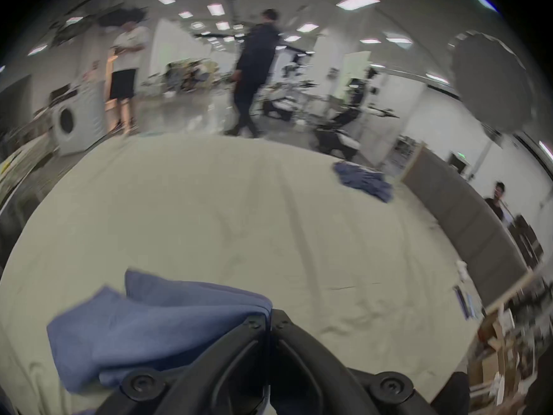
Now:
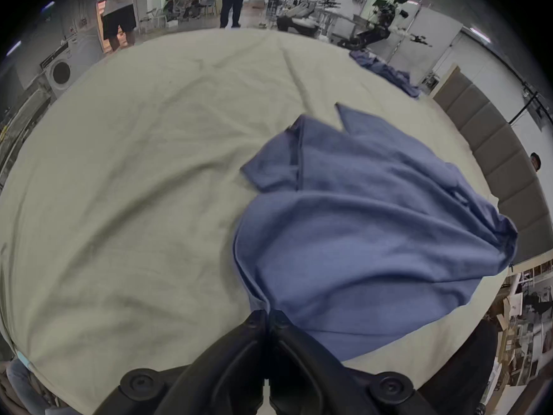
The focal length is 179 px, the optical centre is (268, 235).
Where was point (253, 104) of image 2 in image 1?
[284, 297]
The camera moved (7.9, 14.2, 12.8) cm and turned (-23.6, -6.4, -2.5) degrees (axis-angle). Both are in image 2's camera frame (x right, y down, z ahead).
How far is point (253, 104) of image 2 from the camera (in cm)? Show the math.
Match in image 1: (284, 297)
Lens distortion: too large to triangulate
Depth by eye ≈ 18.1 cm
